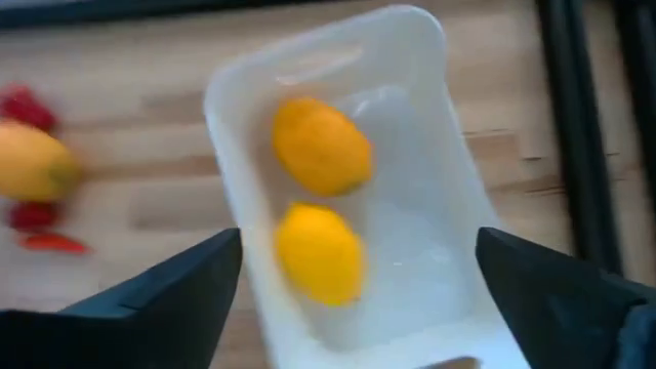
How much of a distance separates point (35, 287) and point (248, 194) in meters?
0.222

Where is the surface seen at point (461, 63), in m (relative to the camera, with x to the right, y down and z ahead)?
(0.100, -0.096, 0.259)

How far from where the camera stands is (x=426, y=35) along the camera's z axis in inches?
7.39

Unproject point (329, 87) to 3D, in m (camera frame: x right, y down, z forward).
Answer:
(-0.003, -0.067, 0.226)

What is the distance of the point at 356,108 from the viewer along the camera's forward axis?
251mm

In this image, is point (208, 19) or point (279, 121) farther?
point (208, 19)

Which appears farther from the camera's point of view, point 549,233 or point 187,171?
point 187,171

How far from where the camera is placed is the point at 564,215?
0.774ft

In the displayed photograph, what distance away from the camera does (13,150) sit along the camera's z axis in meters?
0.233

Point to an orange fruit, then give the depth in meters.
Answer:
[321, 146], 0.207 meters

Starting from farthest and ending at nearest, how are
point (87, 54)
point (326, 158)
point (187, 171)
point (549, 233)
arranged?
point (87, 54), point (187, 171), point (549, 233), point (326, 158)

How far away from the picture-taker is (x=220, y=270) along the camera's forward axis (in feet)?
0.293

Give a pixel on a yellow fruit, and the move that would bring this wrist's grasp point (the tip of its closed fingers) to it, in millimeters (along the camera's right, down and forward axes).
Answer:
(320, 253), offset (-19, 22, 89)

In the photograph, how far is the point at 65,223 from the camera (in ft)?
0.886

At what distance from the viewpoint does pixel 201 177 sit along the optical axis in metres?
0.265

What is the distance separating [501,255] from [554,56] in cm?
22.5

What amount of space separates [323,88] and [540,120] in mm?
164

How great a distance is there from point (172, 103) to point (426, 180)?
21.6cm

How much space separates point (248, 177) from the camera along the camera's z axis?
7.92 inches
